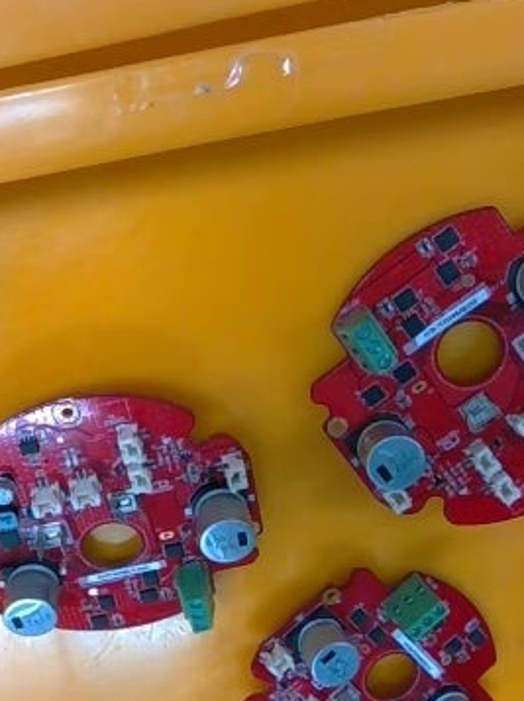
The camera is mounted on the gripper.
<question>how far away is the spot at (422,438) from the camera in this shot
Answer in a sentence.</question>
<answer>The camera is separated from the spot at (422,438) by 0.228 m.</answer>
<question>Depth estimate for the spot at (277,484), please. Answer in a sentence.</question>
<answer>Relative to the camera, the spot at (277,484) sits at a depth of 0.237 m.</answer>
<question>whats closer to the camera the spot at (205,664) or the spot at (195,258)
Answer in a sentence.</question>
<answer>Between the spot at (205,664) and the spot at (195,258), the lens is nearest to the spot at (195,258).</answer>
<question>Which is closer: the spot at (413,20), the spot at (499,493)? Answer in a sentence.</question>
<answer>Looking at the spot at (413,20) and the spot at (499,493), the camera sits closer to the spot at (413,20).</answer>
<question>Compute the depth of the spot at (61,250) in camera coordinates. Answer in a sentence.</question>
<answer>Relative to the camera, the spot at (61,250) sits at a depth of 0.203 m.</answer>
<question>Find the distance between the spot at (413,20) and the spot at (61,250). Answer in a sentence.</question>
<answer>The actual distance between the spot at (413,20) and the spot at (61,250) is close to 0.106 m.</answer>
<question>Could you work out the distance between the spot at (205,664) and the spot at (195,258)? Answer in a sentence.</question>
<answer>The spot at (205,664) and the spot at (195,258) are 0.140 m apart.</answer>
